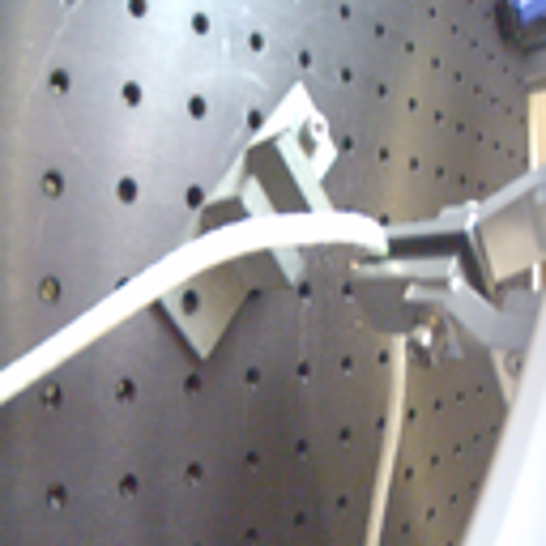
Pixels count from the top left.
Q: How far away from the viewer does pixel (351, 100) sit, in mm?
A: 196 millimetres
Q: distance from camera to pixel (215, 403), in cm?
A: 15.7 centimetres
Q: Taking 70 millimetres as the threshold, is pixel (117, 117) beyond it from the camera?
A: yes
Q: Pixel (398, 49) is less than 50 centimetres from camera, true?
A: yes
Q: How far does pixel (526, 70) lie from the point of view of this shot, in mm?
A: 324 millimetres
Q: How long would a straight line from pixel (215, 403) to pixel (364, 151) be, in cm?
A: 10.8 centimetres
